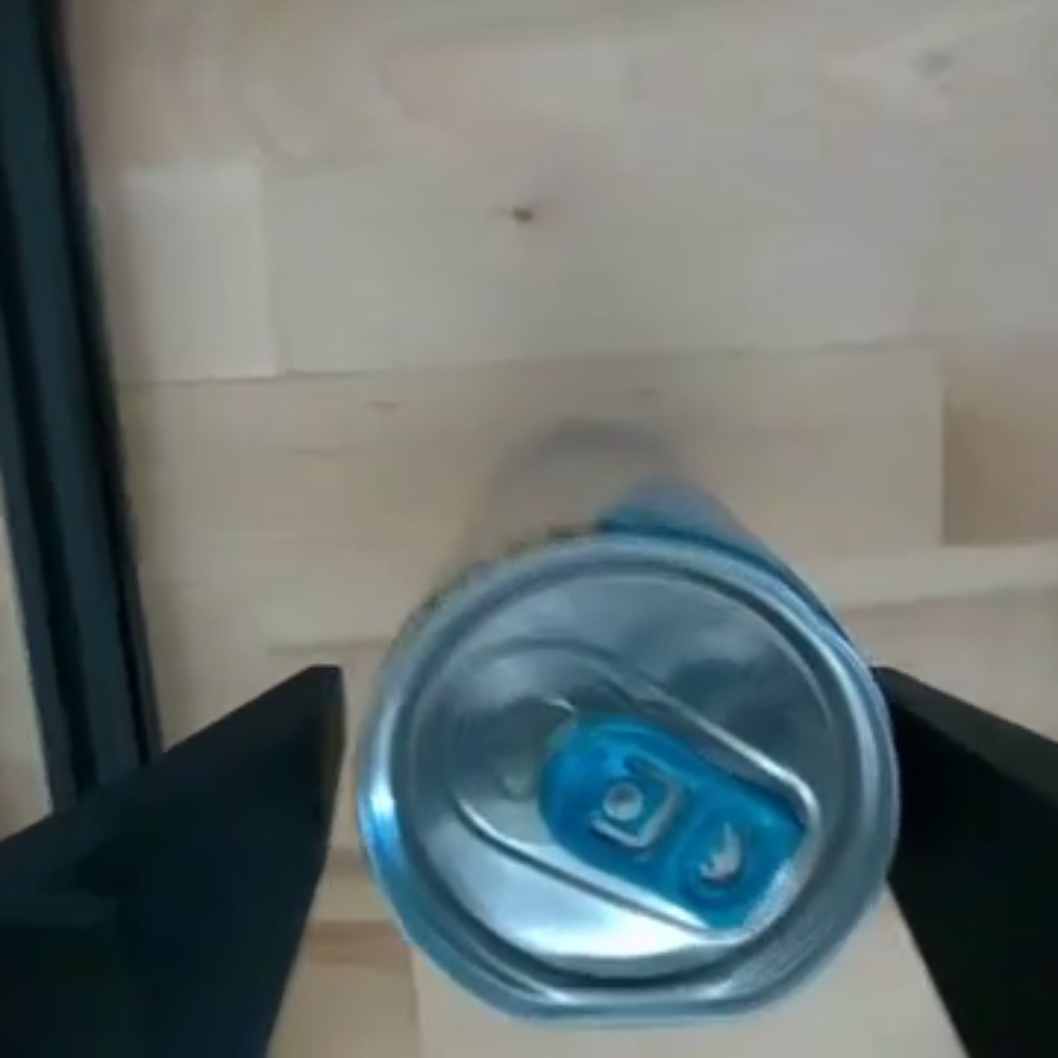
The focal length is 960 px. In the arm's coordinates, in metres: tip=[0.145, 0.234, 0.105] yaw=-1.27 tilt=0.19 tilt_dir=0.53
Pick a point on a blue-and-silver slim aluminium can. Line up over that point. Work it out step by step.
Blue-and-silver slim aluminium can: at (630, 753)
Spot straight below the gripper: (592, 705)
Gap right in the picture: about 0.003 m
Gap up in the picture: about 0.002 m
Picture right, in the arm's axes = (cos(yaw), sin(yaw)) = (cos(-1.27), sin(-1.27)) = (0.296, -0.955)
Picture up, in the arm's axes = (-sin(yaw), cos(yaw)) = (0.955, 0.296)
Move = gap right * picture right + gap up * picture up = 0.003 * (0.296, -0.955) + 0.002 * (0.955, 0.296) = (0.003, -0.002) m
Target = tip + move = (0.145, 0.234) + (0.003, -0.002) = (0.148, 0.232) m
Length of the move = sqrt(0.003^2 + (-0.002)^2) = 0.004 m
Lined up before the move (within 0.02 m)? 0.004 < 0.02, so yes
